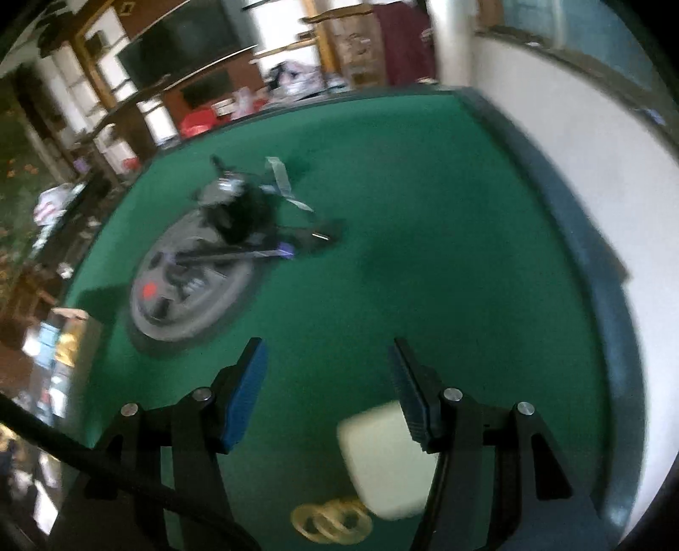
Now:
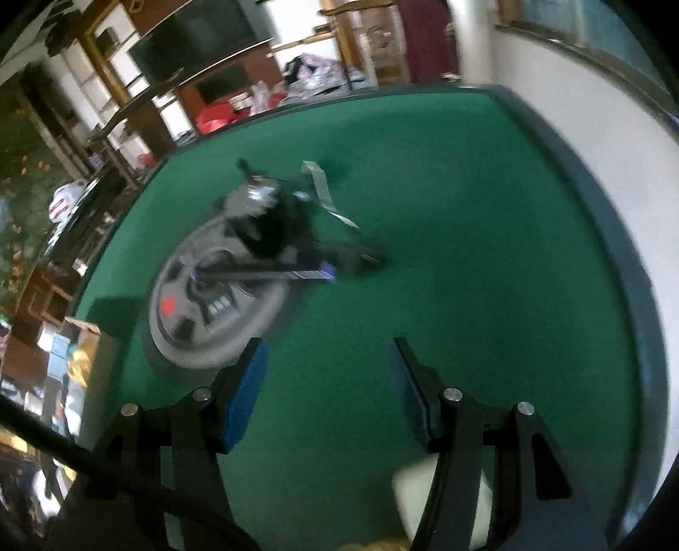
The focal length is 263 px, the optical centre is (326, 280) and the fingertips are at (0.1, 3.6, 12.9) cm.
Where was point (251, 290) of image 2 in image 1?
[222, 269]
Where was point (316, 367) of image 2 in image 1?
[279, 338]
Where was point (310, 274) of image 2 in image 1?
[272, 252]
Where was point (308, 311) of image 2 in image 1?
[270, 285]
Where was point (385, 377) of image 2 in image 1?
[345, 350]
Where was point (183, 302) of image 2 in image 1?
[161, 285]
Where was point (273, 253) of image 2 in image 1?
[241, 238]
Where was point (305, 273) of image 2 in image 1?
[268, 252]
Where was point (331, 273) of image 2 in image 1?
[290, 251]
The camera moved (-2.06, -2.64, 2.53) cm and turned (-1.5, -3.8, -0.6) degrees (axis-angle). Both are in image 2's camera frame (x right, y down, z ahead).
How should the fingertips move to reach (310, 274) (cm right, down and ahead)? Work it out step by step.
Match in image 1: (272, 252)
Lens distortion: small
Without the rotation = (272, 252) rotated by (1.5, 3.8, 0.6) degrees = (290, 245)
Disparity in y = 245 - 274 = -29 px
Pixels from centre = 245 - 280 = -35 px
Depth = (focal length × move down - pixels from centre × move ahead) / disparity = (263 × (-2.64) - (-35) × 2.53) / (-29) = (-694.32 - (-88.55)) / (-29) = -605.77 / (-29) = 20.9 cm
Right of the camera = (x - centre x) × depth / focal length = (310 - 326) × 20.9 / 263 = -1.3 cm
Down from the camera = (y - centre y) × depth / focal length = (274 - 280) × 20.9 / 263 = -0.5 cm
Offset = (right, down, depth) - fingertips = (-1.3, -0.5, 20.9) - (0.1, 3.6, 12.9) = (-1.4, -4.1, 8.0) cm
Between the fingers? no
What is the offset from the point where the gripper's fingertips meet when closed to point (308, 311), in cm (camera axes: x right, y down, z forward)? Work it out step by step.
Match in image 1: (270, 285)
Lens distortion: small
Without the rotation = (270, 285) rotated by (1.5, 3.8, 0.6) degrees = (288, 278)
Disparity in y = 278 - 311 = -33 px
Pixels from centre = 278 - 280 = -2 px
Depth = (focal length × move down - pixels from centre × move ahead) / disparity = (263 × (-2.64) - (-2) × 2.53) / (-33) = (-694.32 - (-5.06)) / (-33) = -689.26 / (-33) = 20.9 cm
Right of the camera = (x - centre x) × depth / focal length = (308 - 326) × 20.9 / 263 = -1.4 cm
Down from the camera = (y - centre y) × depth / focal length = (311 - 280) × 20.9 / 263 = 2.5 cm
Offset = (right, down, depth) - fingertips = (-1.4, 2.5, 20.9) - (0.1, 3.6, 12.9) = (-1.5, -1.1, 8.0) cm
Between the fingers? no
